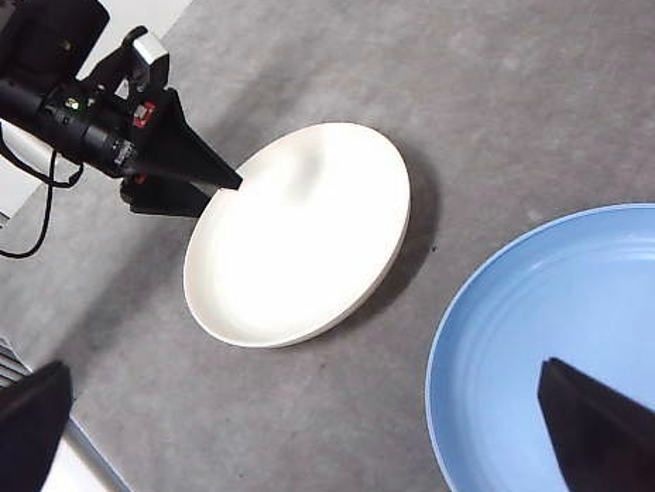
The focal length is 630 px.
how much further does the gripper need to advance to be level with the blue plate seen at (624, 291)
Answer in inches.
Looks like 7.9 in.
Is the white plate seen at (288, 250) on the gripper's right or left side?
That's left.
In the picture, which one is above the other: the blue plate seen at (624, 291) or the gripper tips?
The blue plate seen at (624, 291) appears above the gripper tips in the picture.
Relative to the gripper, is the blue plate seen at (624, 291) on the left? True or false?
false
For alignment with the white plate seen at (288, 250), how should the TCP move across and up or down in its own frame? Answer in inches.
Move the gripper 0.5 in to the left and 4.8 in down.
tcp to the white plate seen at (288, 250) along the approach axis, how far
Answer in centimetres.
Estimated 34.3 cm.
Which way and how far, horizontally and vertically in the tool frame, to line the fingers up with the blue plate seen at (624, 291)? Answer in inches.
The alignment correction needed for the blue plate seen at (624, 291) in the end effector's frame is 6.7 in to the right and 3.3 in down.
